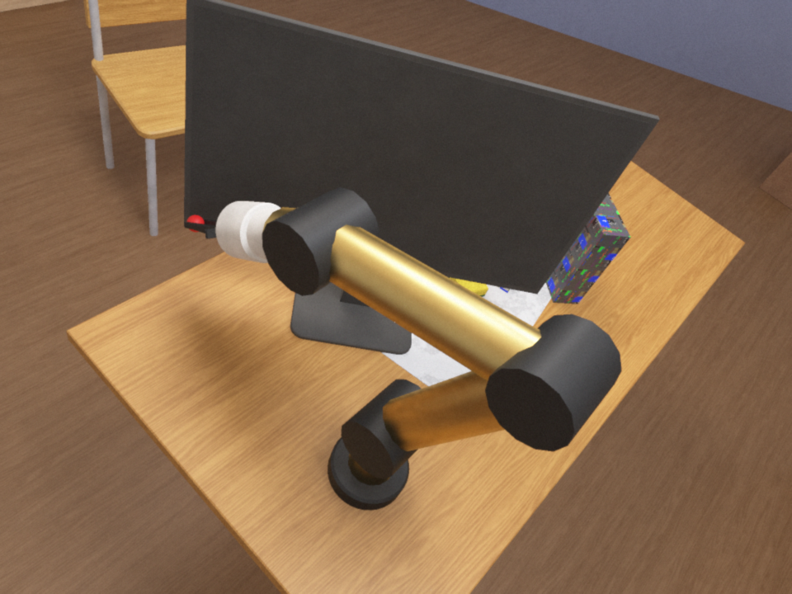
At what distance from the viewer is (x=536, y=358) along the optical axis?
1.845 ft

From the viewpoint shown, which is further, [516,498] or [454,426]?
[516,498]

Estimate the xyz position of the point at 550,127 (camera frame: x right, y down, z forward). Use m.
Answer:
(0.207, -0.227, 0.830)

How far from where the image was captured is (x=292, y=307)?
111.5 cm

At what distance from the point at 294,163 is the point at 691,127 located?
12.118 ft

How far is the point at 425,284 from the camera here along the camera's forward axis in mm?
633

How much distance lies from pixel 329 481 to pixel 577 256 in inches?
25.57

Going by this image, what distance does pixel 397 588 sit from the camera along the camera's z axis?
2.829 feet

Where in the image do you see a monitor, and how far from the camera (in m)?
(398, 146), 0.857 m

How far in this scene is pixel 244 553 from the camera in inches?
64.87

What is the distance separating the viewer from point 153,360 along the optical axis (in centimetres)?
97.9

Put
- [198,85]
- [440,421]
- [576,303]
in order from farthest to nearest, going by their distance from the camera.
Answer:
[576,303] > [198,85] > [440,421]

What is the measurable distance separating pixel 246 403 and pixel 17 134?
1991 mm

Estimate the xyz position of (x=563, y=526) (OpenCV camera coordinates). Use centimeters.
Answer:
(52.3, 72.0, 194.3)

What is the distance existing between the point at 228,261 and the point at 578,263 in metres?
0.669

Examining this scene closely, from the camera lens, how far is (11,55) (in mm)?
2619

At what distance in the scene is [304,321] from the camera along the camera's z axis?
3.571 feet

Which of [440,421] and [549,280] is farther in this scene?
[549,280]
